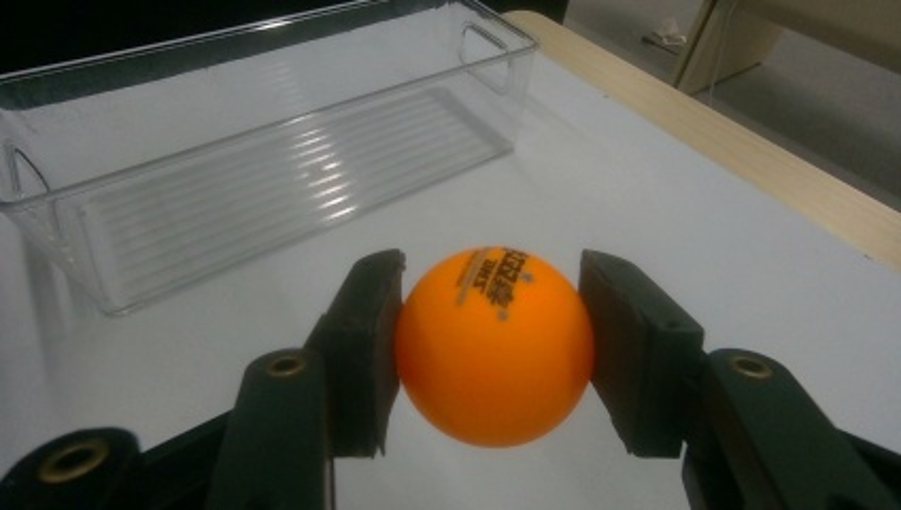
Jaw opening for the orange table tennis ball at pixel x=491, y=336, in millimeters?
34

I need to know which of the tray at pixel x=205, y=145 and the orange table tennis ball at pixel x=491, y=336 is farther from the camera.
tray

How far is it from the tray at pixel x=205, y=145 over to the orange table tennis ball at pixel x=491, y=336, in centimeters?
16.5

